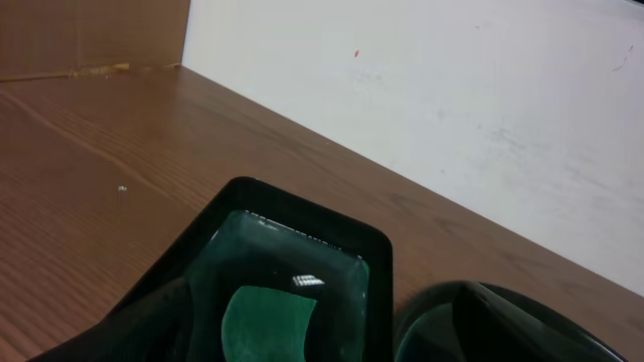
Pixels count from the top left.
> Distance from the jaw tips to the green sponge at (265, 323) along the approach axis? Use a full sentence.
The along-axis distance from the fingertips to the green sponge at (265, 323) works out to 10.3 cm.
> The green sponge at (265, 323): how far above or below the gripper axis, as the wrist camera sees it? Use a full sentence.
The gripper's vertical error to the green sponge at (265, 323), expressed in its own frame, is 13.2 cm down.
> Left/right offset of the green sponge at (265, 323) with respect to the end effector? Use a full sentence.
With respect to the gripper tips, the lateral displacement of the green sponge at (265, 323) is 4.3 cm to the left.
